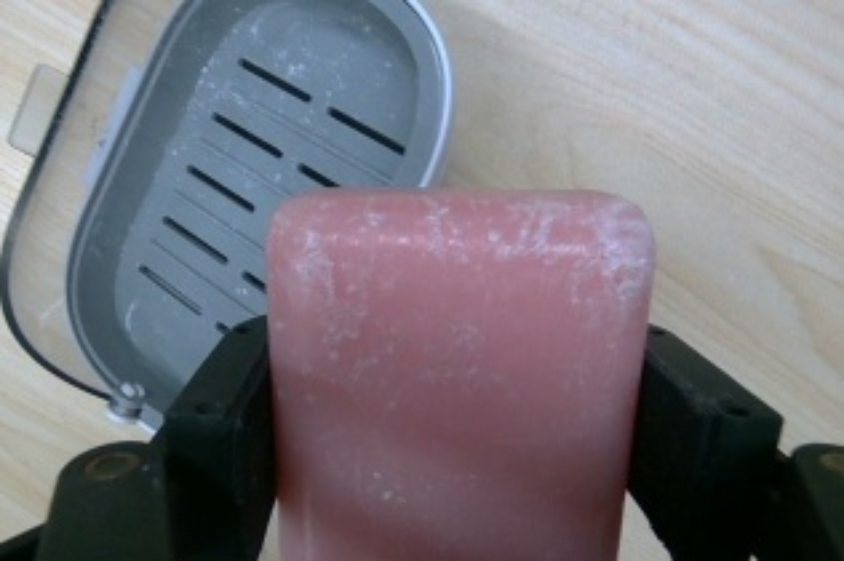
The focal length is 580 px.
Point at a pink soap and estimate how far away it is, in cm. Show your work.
Position in the image: (460, 297)
Opposite edges: (276, 415), (631, 415)
Size in the image = 631 - 276 = 355 px
Actual size ≈ 4.8 cm
Depth = focal length * actual size / size in the image = 580 * 4.8 / 355 = 7.8 cm
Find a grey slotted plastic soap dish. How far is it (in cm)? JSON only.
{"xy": [287, 102], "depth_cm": 15.7}
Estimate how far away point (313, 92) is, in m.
0.155
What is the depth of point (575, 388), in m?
0.074
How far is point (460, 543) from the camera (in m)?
0.080
